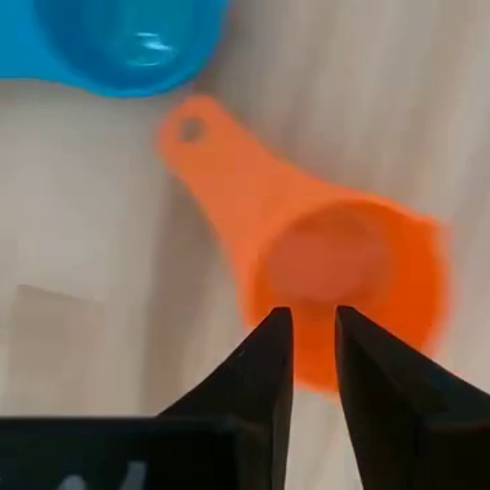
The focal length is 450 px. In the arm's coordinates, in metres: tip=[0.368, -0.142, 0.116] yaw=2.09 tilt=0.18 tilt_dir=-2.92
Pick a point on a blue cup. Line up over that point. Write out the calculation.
Blue cup: at (123, 48)
Spot straight below the gripper: (284, 240)
Gap right in the picture ≈ -0.066 m
Gap up in the picture ≈ 0.084 m
Picture right, in the arm's axes = (cos(yaw), sin(yaw)) = (cos(2.09), sin(2.09)) = (-0.496, 0.868)
Picture up, in the arm's axes = (-sin(yaw), cos(yaw)) = (-0.868, -0.496)
Move = gap right × picture right + gap up × picture up = -0.066 × (-0.496, 0.868) + 0.084 × (-0.868, -0.496) = (-0.040, -0.099) m
Goal = tip + move = (0.368, -0.142) + (-0.040, -0.099) = (0.328, -0.241) m
Distance to move = √((-0.040)² + (-0.099)²) = 0.107 m
Lined up before moving (within 0.02 m)? 0.107 ≥ 0.02, so no
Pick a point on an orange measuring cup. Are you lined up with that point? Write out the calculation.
Orange measuring cup: at (328, 249)
Spot straight below the gripper: (284, 240)
Gap right in the picture ≈ 0.023 m
Gap up in the picture ≈ -0.005 m
Picture right, in the arm's axes = (cos(yaw), sin(yaw)) = (cos(2.09), sin(2.09)) = (-0.496, 0.868)
Picture up, in the arm's axes = (-sin(yaw), cos(yaw)) = (-0.868, -0.496)
Move = gap right × picture right + gap up × picture up = 0.023 × (-0.496, 0.868) + (-0.005) × (-0.868, -0.496) = (-0.007, 0.022) m
Goal = tip + move = (0.368, -0.142) + (-0.007, 0.022) = (0.361, -0.120) m
Distance to move = √((-0.007)² + 0.022²) = 0.023 m
Lined up (within 0.02 m)? 0.023 ≥ 0.02, so no
